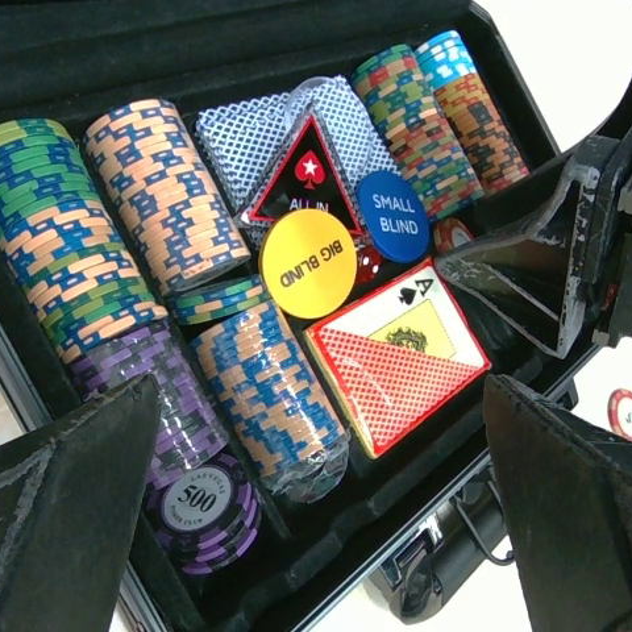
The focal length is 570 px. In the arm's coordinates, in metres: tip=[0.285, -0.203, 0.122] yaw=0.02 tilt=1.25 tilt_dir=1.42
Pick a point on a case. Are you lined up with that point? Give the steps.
Case: at (1, 59)
Where the gripper would land, going straight down: (227, 426)
Gap right in the image ~ -0.092 m
Gap up in the image ~ 0.104 m
Image right, in the arm's axes = (cos(yaw), sin(yaw)) = (cos(0.02), sin(0.02)) = (1.000, 0.020)
Image up, in the arm's axes = (-sin(yaw), cos(yaw)) = (-0.020, 1.000)
Move = gap right * image right + gap up * image up = -0.092 * (1.000, 0.020) + 0.104 * (-0.020, 1.000) = (-0.094, 0.102) m
Goal = tip + move = (0.285, -0.203) + (-0.094, 0.102) = (0.191, -0.101) m
Distance to move = sqrt((-0.094)**2 + 0.102**2) = 0.139 m
Lined up (within 0.02 m)? 0.139 >= 0.02, so no
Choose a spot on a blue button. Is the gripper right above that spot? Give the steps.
Blue button: at (394, 213)
Where the gripper would land, going straight down: (227, 426)
Gap right in the image ~ 0.081 m
Gap up in the image ~ 0.112 m
Image right, in the arm's axes = (cos(yaw), sin(yaw)) = (cos(0.02), sin(0.02)) = (1.000, 0.020)
Image up, in the arm's axes = (-sin(yaw), cos(yaw)) = (-0.020, 1.000)
Move = gap right * image right + gap up * image up = 0.081 * (1.000, 0.020) + 0.112 * (-0.020, 1.000) = (0.079, 0.114) m
Goal = tip + move = (0.285, -0.203) + (0.079, 0.114) = (0.364, -0.089) m
Distance to move = sqrt(0.079**2 + 0.114**2) = 0.139 m
Lined up (within 0.02 m)? 0.139 >= 0.02, so no
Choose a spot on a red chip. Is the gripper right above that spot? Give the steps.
Red chip: at (626, 411)
Where the gripper would land, going straight down: (227, 426)
Gap right in the image ~ 0.309 m
Gap up in the image ~ 0.040 m
Image right, in the arm's axes = (cos(yaw), sin(yaw)) = (cos(0.02), sin(0.02)) = (1.000, 0.020)
Image up, in the arm's axes = (-sin(yaw), cos(yaw)) = (-0.020, 1.000)
Move = gap right * image right + gap up * image up = 0.309 * (1.000, 0.020) + 0.040 * (-0.020, 1.000) = (0.308, 0.046) m
Goal = tip + move = (0.285, -0.203) + (0.308, 0.046) = (0.593, -0.157) m
Distance to move = sqrt(0.308**2 + 0.046**2) = 0.311 m
Lined up (within 0.02 m)? 0.311 >= 0.02, so no
